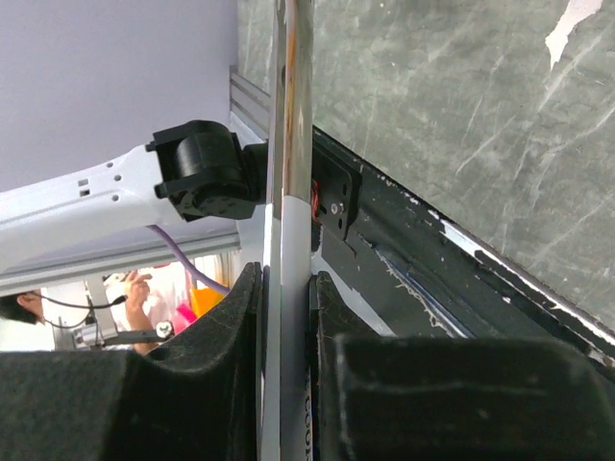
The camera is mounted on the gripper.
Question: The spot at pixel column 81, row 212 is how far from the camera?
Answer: 36 centimetres

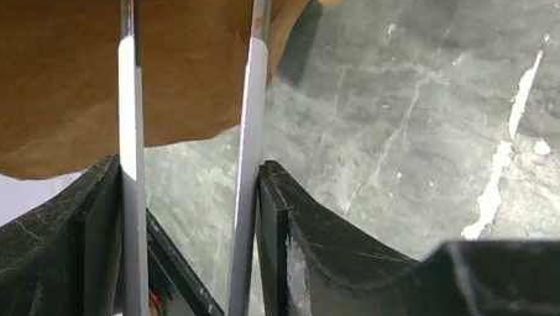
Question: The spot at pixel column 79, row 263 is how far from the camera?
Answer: 9 centimetres

